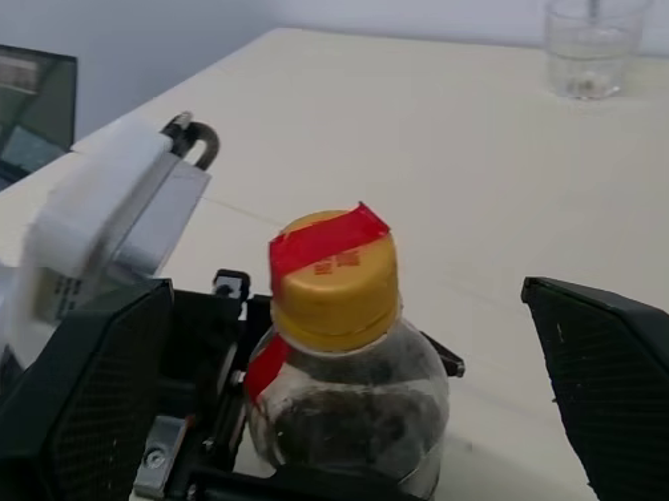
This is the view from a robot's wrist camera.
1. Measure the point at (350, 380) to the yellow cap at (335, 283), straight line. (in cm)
3.1 cm
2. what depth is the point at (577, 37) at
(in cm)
50.2 cm
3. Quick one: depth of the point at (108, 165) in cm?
11.0 cm
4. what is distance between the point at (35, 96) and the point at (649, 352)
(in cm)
91.4 cm
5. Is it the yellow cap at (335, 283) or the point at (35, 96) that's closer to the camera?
The yellow cap at (335, 283)
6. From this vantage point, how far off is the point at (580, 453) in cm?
8.7 cm
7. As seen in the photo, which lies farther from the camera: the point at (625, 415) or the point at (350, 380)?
The point at (350, 380)
